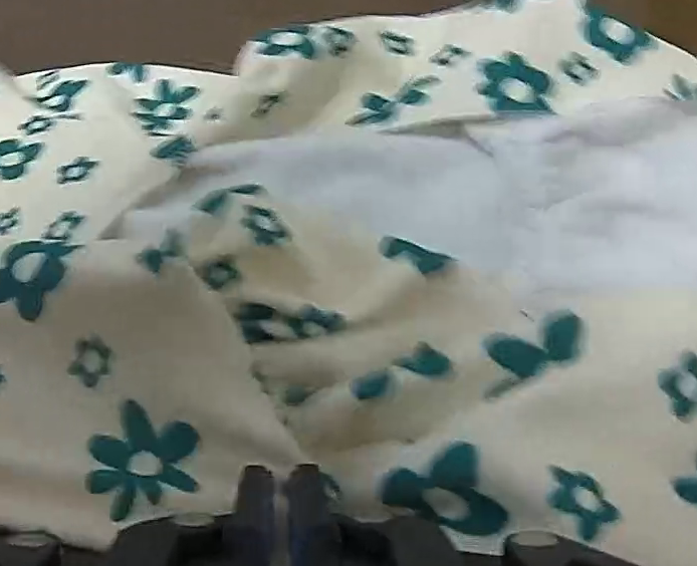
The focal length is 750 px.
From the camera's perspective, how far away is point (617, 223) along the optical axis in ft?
0.721

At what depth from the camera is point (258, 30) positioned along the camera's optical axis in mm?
351

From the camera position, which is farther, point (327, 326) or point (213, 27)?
point (213, 27)

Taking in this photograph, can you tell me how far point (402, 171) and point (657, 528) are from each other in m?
0.138

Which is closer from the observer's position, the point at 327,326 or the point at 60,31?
the point at 327,326

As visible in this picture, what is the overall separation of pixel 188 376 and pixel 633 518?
0.109 metres

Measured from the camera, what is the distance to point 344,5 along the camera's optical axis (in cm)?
36.5

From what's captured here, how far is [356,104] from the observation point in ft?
0.850

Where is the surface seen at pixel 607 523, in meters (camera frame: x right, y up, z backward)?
(0.057, -0.051, -0.151)

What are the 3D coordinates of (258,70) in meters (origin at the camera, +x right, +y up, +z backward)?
(-0.031, 0.075, -0.258)

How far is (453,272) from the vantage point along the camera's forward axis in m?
0.192

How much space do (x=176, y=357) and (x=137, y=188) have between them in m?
0.084

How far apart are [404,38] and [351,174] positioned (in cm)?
6.4

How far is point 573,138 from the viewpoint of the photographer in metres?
0.244

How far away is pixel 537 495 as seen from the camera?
15.6 centimetres

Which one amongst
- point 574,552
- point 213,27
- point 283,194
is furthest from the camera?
point 213,27

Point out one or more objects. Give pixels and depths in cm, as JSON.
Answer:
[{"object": "dress", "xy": [388, 270], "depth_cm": 19.2}]

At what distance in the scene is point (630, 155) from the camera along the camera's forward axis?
24.2 cm
